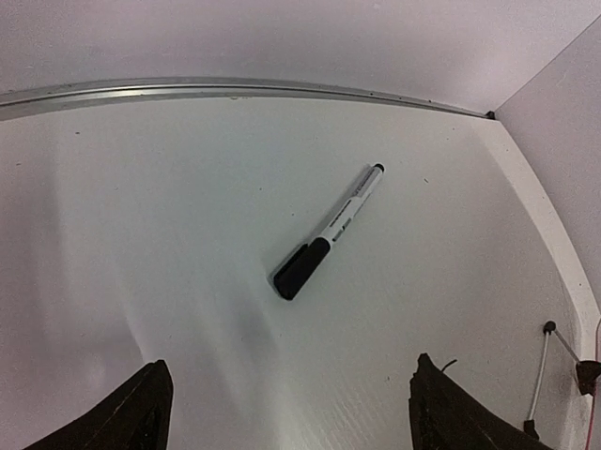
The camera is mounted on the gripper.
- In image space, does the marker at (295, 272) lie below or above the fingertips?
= above
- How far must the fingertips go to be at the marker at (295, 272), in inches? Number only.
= 3.1
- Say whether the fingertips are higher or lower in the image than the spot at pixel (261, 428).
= higher
